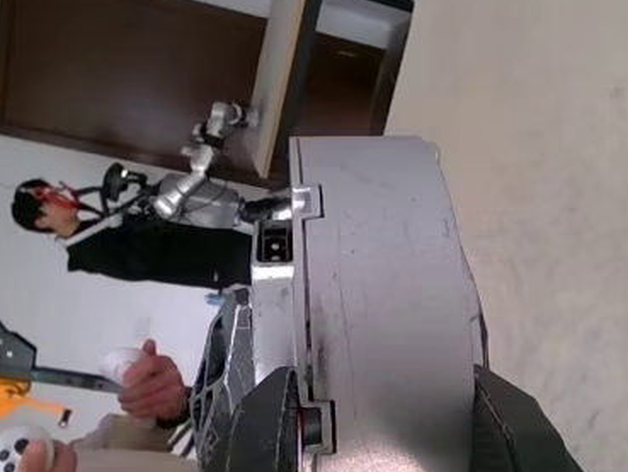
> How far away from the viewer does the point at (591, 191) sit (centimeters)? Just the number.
32.2
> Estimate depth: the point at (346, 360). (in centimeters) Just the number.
9.6
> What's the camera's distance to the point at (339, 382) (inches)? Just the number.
3.7
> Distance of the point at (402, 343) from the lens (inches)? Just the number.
3.8
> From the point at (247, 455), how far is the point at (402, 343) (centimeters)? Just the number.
3.0
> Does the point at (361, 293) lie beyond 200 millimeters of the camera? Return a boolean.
false
